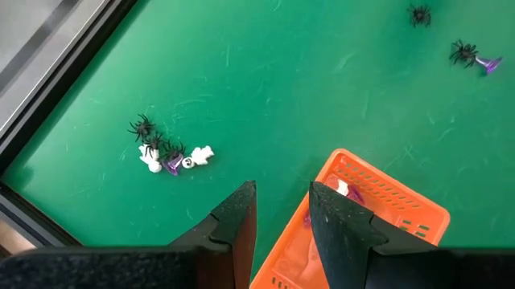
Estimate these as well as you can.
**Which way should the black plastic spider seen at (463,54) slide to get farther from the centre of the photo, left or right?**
right

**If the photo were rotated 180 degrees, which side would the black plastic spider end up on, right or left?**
left

